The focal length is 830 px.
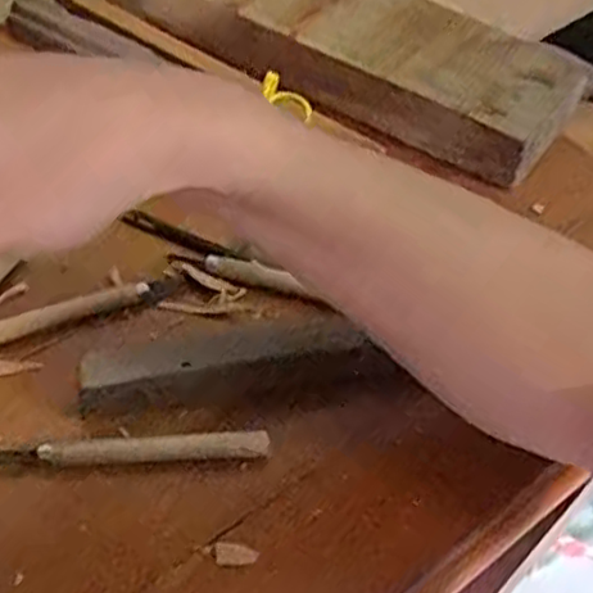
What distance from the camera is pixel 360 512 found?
37.9 cm

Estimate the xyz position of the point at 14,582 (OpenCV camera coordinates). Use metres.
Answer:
(-0.115, 0.117, 0.333)

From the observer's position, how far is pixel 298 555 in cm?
36.4

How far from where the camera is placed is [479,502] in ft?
1.272

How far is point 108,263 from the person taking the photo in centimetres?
45.4

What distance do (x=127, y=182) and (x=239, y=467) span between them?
0.170 meters

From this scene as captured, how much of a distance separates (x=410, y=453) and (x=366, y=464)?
22 mm

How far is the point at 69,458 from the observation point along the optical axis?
366 mm

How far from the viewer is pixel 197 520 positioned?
36.2 cm

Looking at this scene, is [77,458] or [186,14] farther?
[186,14]

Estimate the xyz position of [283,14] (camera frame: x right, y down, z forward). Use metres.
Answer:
(-0.010, -0.197, 0.581)

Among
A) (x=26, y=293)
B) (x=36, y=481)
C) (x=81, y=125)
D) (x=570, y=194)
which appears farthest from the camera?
(x=570, y=194)

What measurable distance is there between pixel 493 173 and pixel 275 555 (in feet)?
0.945

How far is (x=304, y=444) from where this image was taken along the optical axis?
387 mm

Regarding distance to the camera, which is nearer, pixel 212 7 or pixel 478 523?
pixel 478 523

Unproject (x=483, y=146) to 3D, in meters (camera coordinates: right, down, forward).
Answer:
(0.115, -0.093, 0.526)

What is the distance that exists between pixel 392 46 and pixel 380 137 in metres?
0.068

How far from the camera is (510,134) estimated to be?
20.52 inches

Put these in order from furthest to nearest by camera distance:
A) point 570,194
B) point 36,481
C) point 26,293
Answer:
point 570,194 > point 26,293 > point 36,481

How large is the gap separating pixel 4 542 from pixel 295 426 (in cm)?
13.8

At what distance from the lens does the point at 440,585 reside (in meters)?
0.371

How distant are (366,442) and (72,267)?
18.5 cm

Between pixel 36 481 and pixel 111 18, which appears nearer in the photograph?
pixel 36 481
